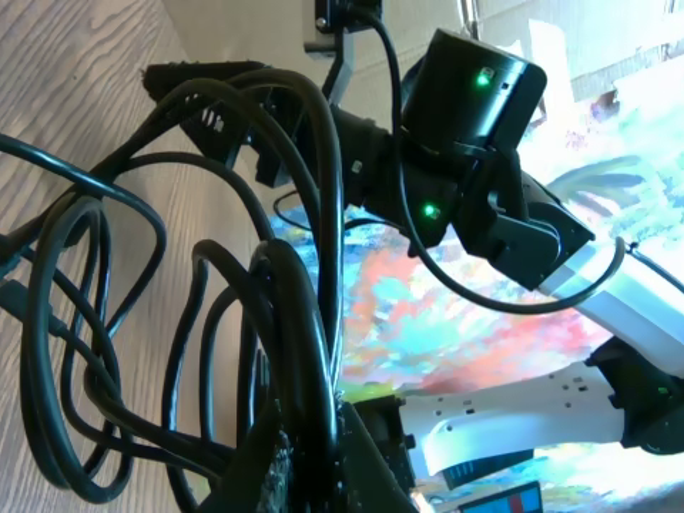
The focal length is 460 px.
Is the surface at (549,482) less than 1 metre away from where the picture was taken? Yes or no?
No
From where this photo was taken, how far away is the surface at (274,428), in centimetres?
The camera is 8 centimetres from the surface at (274,428).
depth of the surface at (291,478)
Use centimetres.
Estimated at 8 centimetres.
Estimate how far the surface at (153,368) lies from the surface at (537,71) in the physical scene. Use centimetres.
I'd say 34 centimetres.
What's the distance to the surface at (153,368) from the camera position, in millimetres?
Maybe 365 millimetres.
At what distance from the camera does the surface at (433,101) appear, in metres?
Approximately 0.28 metres.
